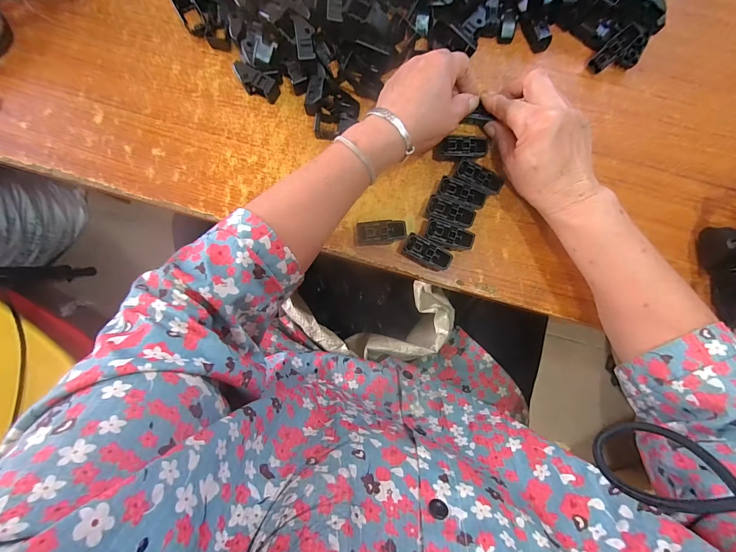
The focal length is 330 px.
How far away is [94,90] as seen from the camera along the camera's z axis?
36.0 cm

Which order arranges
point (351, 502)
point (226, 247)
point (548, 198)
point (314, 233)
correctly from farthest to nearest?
point (548, 198) → point (314, 233) → point (226, 247) → point (351, 502)

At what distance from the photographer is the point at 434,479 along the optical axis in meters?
0.228

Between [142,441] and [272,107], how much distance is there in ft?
1.108

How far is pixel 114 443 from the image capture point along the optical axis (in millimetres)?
144

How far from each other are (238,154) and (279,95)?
79 millimetres

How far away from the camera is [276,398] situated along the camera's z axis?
0.810 ft

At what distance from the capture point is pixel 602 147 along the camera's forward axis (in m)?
0.368

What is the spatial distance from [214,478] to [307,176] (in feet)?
0.691

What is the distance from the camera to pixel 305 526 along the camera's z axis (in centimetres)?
17.2

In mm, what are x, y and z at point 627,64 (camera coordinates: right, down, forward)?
(288, -235, 367)

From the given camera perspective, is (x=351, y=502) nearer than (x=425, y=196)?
Yes

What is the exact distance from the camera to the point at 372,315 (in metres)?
0.569

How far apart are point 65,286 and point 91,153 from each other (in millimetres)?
807

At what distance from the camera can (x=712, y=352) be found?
243 millimetres

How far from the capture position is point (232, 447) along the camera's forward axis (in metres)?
0.186

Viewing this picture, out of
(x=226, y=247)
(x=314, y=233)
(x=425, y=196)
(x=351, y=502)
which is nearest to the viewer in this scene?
(x=351, y=502)

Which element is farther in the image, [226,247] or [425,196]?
[425,196]

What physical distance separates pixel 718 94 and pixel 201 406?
1.943 ft

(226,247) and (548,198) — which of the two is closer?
(226,247)

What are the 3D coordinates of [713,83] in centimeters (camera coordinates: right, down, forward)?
(39.3, -21.9, 37.6)

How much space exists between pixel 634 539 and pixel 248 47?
0.503 meters

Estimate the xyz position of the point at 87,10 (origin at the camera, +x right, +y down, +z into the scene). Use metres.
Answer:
(-0.313, -0.296, 0.369)
